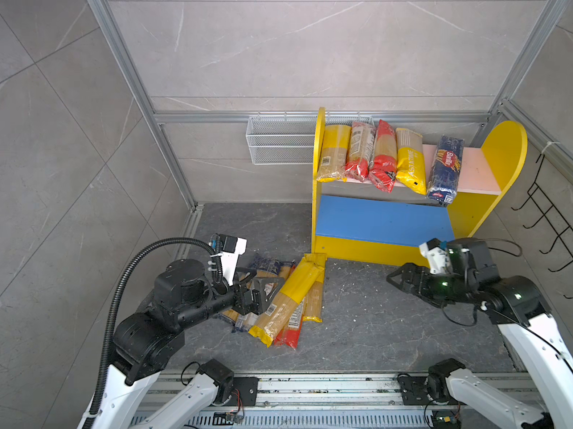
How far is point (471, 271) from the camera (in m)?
0.48
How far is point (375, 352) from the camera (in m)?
0.82
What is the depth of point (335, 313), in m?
0.90
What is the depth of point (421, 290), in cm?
56.5
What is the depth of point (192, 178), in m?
1.20
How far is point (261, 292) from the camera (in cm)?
48.1
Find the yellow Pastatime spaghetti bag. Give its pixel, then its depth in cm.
(413, 175), 68.1 cm
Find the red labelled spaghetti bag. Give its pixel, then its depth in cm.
(360, 172), 68.6 cm
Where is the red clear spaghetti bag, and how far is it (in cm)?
(288, 336), 80.8 cm
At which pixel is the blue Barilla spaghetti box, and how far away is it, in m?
(444, 183), 0.654 m
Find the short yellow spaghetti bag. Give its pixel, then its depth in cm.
(313, 303), 89.3 cm
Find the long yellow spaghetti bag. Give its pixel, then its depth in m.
(266, 327), 0.805 m
